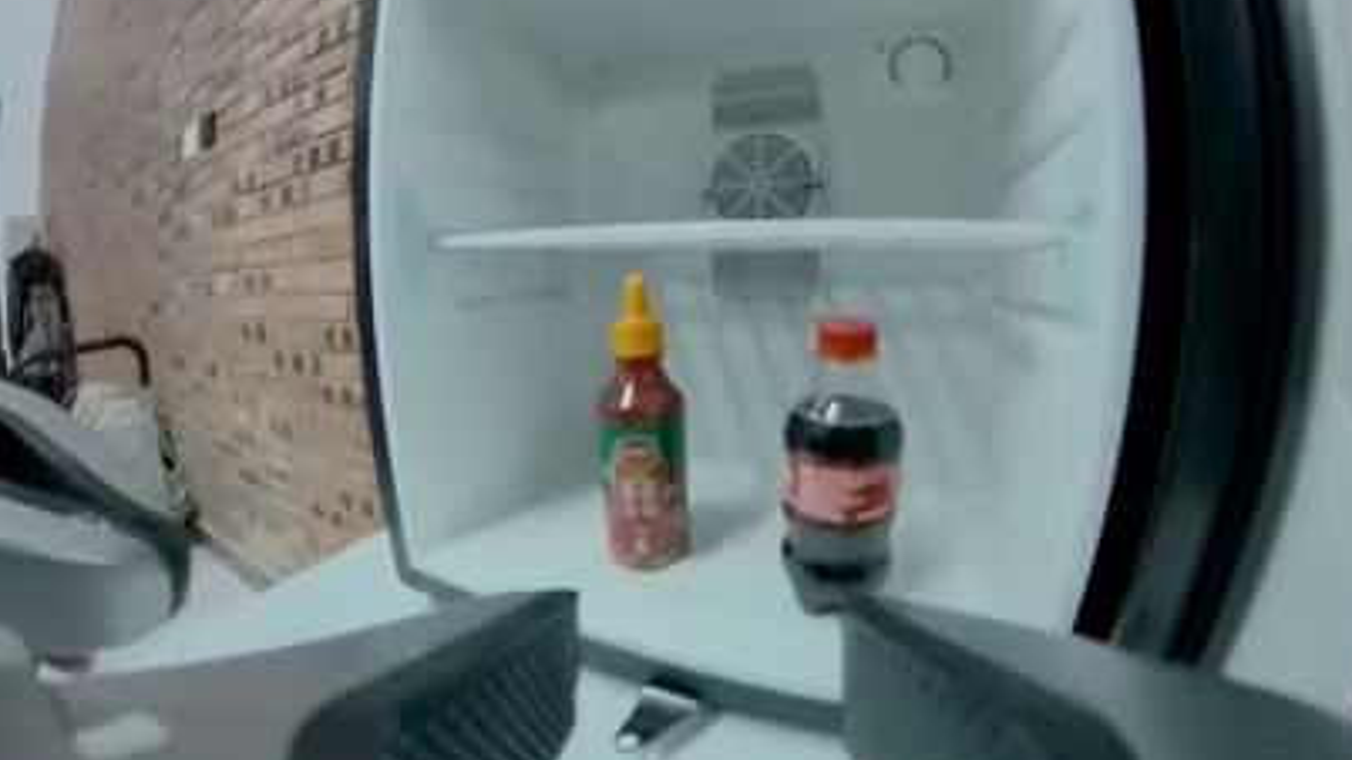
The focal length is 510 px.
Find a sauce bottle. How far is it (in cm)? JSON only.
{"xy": [640, 425], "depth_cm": 28.4}
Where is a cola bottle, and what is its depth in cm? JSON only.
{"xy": [845, 469], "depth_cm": 22.5}
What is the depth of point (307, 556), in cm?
109.5
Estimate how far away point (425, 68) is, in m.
0.278
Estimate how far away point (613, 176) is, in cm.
43.3
